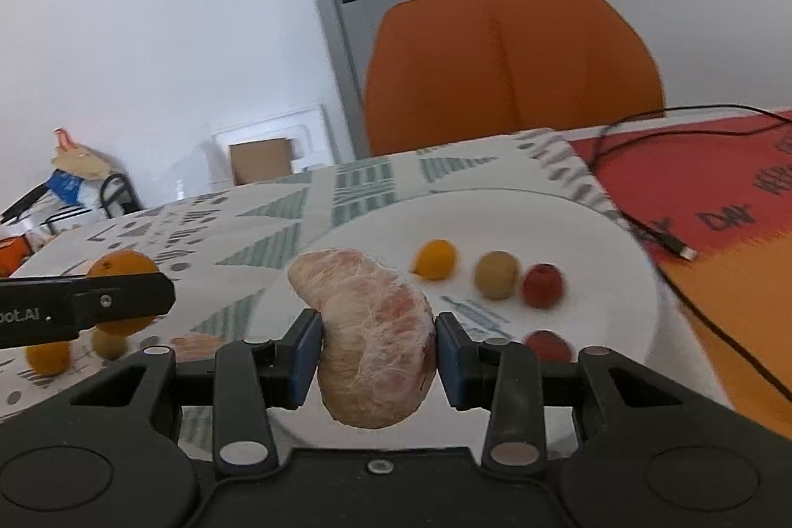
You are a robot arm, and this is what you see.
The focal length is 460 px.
- Camera distance of the red mat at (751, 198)?
- 28.3 centimeters
- Grasp planning: width of the tan round fruit?
- 2.6 centimeters
- Roughly how far is the small kumquat at (434, 259) from the red mat in the actual scene?
- 26.8 centimeters
- Give an estimate of the distance between the tan round fruit at (498, 275) and the peeled pomelo segment at (374, 337).
- 14.3 centimeters
- Depth estimate for the small kumquat, please.
- 27.6 centimeters
- Which of the two, the tan round fruit or the peeled pomelo segment, is further from the camera?
- The tan round fruit
- Estimate the small kumquat's real width, not how big it looks in the image.
- 2.7 centimeters
